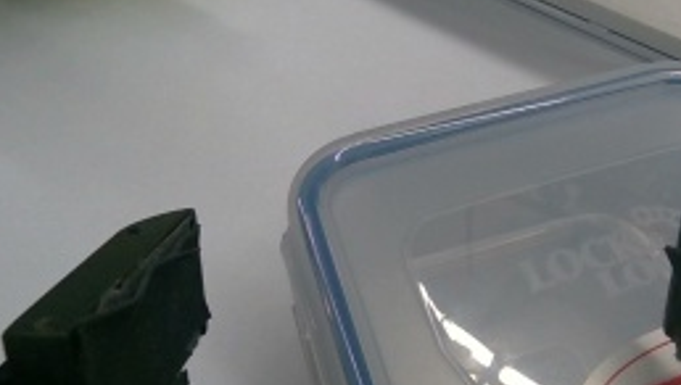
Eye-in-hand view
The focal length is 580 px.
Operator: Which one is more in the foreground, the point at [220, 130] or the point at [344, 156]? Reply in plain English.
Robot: The point at [344, 156] is the nearer one.
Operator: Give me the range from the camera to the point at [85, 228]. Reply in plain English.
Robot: It's roughly 8.4 in from the lens.
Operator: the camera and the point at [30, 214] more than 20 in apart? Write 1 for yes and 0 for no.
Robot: 0
